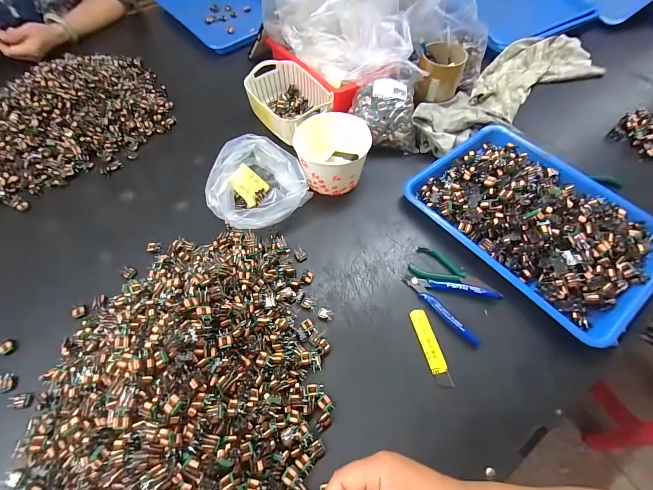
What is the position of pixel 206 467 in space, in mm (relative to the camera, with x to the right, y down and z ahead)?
(-109, 202, 284)

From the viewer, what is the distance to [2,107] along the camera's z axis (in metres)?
0.528

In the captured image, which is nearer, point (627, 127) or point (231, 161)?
point (231, 161)

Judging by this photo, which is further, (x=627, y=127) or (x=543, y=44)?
(x=543, y=44)

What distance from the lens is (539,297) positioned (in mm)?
401

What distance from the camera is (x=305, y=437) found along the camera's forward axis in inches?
13.19

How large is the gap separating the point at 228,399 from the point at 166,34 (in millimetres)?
868

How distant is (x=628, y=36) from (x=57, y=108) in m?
1.271

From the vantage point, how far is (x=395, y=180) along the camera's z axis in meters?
0.540

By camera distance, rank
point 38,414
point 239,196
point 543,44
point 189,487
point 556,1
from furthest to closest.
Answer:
point 556,1 > point 543,44 > point 239,196 > point 38,414 > point 189,487

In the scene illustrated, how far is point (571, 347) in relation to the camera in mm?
380

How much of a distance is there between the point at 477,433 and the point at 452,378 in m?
0.060

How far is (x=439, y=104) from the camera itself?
614 millimetres

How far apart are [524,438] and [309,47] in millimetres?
668

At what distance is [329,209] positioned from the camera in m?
0.519

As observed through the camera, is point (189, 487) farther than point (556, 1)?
No

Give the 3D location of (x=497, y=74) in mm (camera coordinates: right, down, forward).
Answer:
(366, -365, 669)

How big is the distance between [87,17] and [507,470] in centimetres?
115.0

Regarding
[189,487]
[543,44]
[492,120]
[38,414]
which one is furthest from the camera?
[543,44]

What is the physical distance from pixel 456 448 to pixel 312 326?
21.0cm

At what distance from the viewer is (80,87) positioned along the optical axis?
57.0cm

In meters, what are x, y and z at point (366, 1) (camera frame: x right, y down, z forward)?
(0.069, -0.422, 0.541)

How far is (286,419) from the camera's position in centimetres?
34.3
